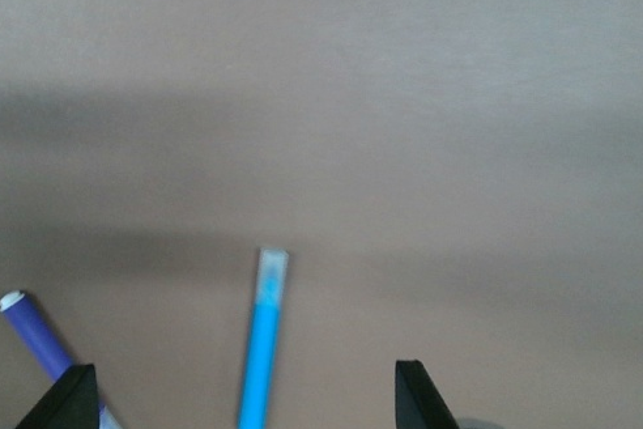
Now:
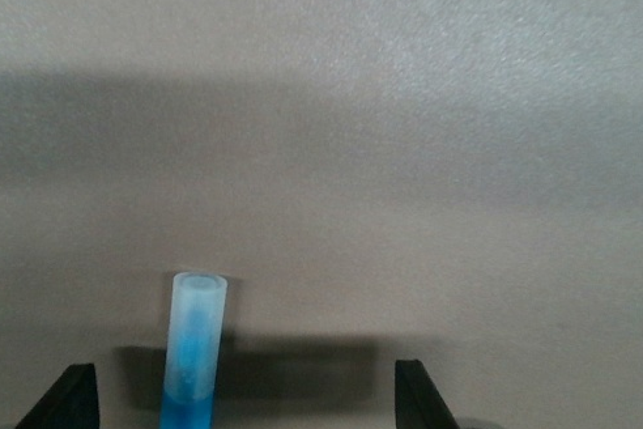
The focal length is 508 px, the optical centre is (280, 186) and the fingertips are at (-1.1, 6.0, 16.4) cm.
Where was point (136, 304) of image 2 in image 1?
[239, 264]
